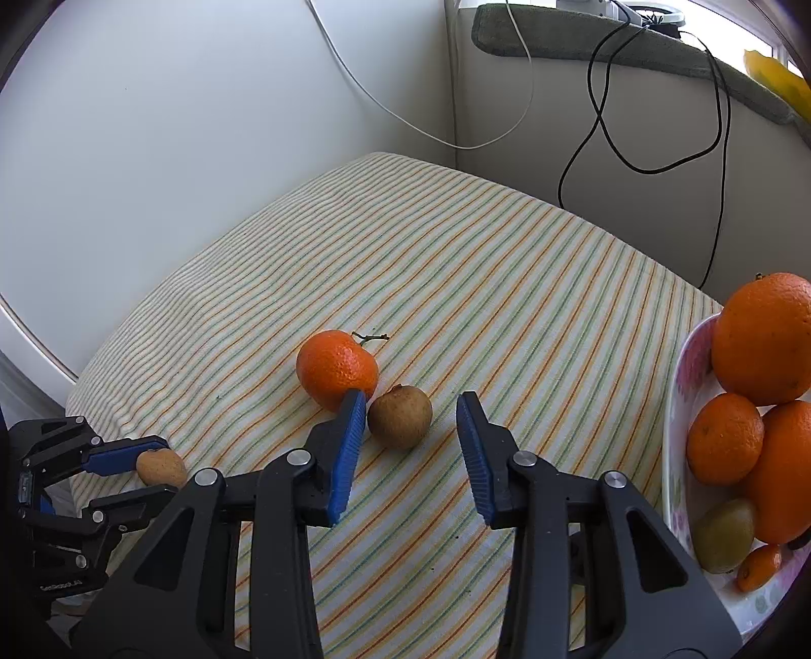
I'd like to know the width of the kiwi located at (x=401, y=415). In cm, please. Tell me briefly. The kiwi located at (x=401, y=415): about 2.6 cm.
From where this photo was taken, how far away is the kiwi located at (x=401, y=415) in cm? Tell me briefly. About 11.7 cm from the camera.
